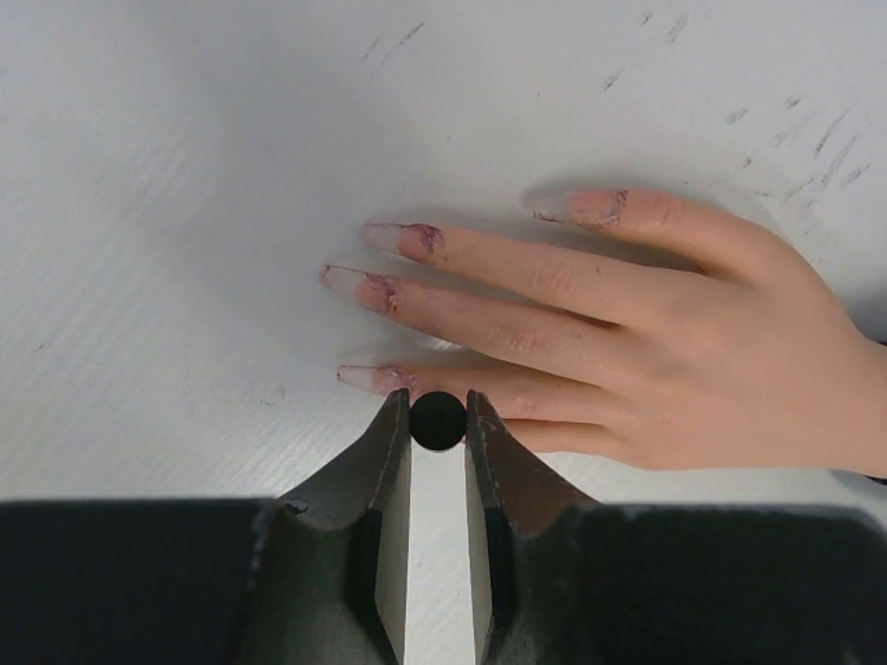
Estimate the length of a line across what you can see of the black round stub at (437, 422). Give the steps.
Physical span ≈ 1.5 cm
Endpoints: (437, 392), (437, 452)
Span in the image = 452 - 392 = 60 px
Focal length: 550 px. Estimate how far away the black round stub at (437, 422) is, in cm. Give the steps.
Distance from the camera = focal length · physical span / span in the image = 550 · 1.5 / 60 = 13.8 cm
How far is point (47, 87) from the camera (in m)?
0.139
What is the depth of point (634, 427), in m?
0.170
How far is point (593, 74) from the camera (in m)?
0.167
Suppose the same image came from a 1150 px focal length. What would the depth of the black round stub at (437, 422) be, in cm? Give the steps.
Distance from the camera = focal length · physical span / span in the image = 1150 · 1.5 / 60 = 28.8 cm
